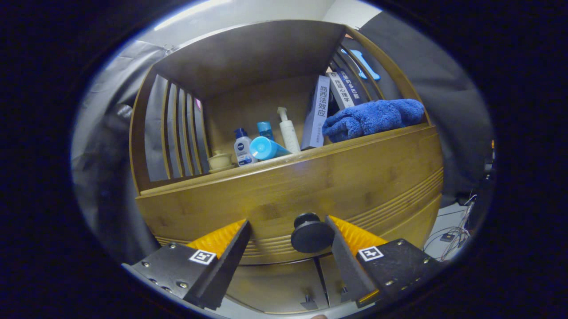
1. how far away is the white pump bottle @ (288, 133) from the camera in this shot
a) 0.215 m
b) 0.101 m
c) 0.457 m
c
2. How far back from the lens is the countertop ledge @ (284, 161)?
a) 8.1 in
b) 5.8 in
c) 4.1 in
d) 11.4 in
b
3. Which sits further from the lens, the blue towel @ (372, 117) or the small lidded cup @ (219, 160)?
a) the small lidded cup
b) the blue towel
a
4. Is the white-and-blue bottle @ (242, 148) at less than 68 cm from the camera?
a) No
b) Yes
b
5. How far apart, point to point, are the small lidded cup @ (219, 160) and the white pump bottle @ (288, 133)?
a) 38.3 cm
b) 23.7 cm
b
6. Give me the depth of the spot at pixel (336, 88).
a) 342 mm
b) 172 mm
a
